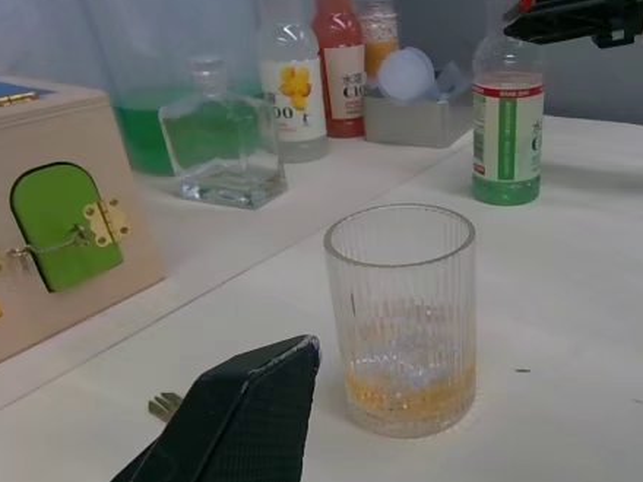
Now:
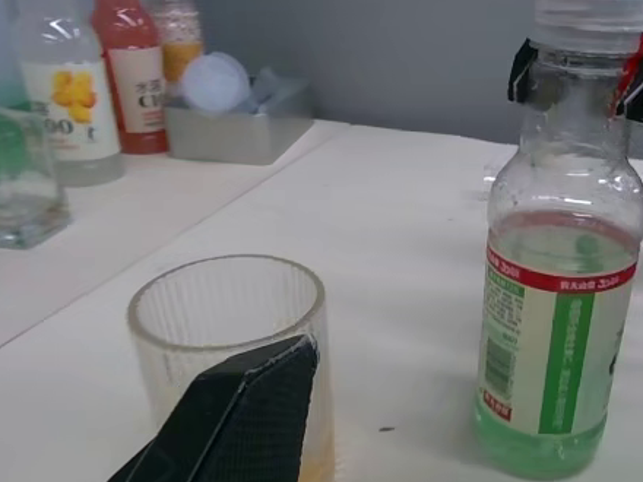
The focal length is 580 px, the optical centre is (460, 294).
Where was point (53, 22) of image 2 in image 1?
[285, 27]
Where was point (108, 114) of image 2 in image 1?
[320, 102]
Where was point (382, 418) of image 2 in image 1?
[519, 360]
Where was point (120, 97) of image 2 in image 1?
[329, 88]
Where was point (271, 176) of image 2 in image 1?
[447, 157]
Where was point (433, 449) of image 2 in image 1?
[562, 390]
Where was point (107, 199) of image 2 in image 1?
[314, 173]
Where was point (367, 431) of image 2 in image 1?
[504, 370]
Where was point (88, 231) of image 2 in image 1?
[298, 197]
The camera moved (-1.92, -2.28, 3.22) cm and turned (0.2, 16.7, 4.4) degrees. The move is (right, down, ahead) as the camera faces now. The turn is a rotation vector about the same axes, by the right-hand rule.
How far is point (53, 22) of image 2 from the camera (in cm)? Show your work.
Match in image 1: (285, 27)
Lens distortion: too large to triangulate
Depth ~ 46.5 cm
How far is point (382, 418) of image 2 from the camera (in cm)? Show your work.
Match in image 1: (519, 360)
Lens distortion: small
Corrected for the turn = (519, 360) rotated by (-0.2, -16.7, -4.4) degrees = (354, 365)
Disparity in y = 365 - 418 = -53 px
Pixels from centre = 365 - 294 = 71 px
Depth = (focal length * move down - pixels from centre * move ahead) / disparity = (580 * (-2.28) - 71 * 3.22) / (-53) = (-1322.4 - 228.62) / (-53) = -1551.02 / (-53) = 29.3 cm
